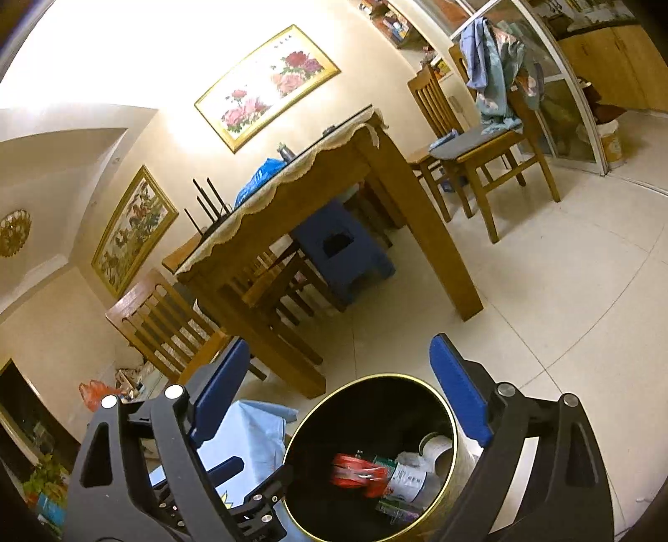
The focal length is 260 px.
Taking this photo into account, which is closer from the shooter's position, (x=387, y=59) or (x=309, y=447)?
(x=309, y=447)

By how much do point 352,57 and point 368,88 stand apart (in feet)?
1.121

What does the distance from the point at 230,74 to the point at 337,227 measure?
72.75 inches

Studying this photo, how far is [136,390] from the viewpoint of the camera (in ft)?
4.328

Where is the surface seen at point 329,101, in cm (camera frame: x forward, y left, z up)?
(184.0, 6.8, 140.4)

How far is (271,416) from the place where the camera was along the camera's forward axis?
44.0 centimetres

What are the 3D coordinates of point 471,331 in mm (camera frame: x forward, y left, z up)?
(788, -463, -220)

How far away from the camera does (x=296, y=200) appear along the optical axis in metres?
0.679

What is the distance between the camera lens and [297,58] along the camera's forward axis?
5.435 feet

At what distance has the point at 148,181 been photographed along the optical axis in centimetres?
205.8

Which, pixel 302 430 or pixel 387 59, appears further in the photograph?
pixel 387 59

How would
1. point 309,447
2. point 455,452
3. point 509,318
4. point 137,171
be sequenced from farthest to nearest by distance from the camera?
point 137,171, point 509,318, point 309,447, point 455,452

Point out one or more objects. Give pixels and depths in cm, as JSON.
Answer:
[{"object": "bin", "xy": [317, 434], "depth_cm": 33.3}, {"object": "red wrapper", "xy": [358, 473], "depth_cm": 27.0}]

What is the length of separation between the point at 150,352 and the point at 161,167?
198.4 cm

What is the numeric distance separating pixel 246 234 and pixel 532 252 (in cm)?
106.2

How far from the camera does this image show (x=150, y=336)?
1.010m

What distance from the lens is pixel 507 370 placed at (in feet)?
1.890

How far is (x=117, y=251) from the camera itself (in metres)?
2.362
